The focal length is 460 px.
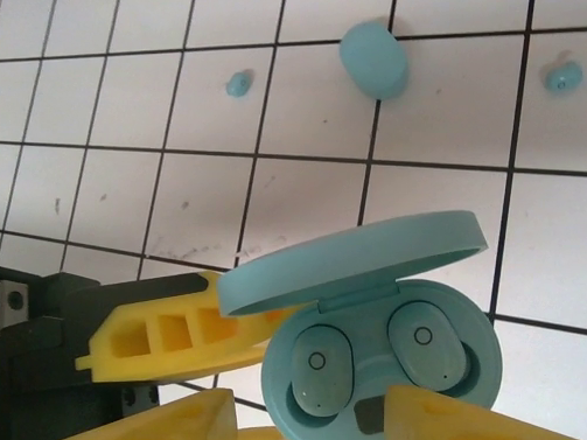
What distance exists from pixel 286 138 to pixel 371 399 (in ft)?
0.985

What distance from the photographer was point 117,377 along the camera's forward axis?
11.8cm

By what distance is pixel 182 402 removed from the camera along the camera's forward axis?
82 mm

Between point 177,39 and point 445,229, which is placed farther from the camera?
point 177,39

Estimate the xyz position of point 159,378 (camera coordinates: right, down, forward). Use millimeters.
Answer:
(-38, 45, 128)

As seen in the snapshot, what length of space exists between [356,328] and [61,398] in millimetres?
88

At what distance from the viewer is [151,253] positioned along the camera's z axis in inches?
16.59

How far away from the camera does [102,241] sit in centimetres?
44.8

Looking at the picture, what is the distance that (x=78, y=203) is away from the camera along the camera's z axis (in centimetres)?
46.9

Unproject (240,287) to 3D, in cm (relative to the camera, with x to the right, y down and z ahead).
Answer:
(-1.0, 1.4, 9.2)

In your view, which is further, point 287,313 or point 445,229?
point 287,313

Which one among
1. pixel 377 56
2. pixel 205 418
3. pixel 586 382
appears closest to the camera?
pixel 205 418

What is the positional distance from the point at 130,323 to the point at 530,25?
13.24 inches

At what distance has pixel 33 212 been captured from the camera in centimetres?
49.3

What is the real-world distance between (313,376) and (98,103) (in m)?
0.457

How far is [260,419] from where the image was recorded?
0.351 meters

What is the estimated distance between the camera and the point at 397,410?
79 millimetres
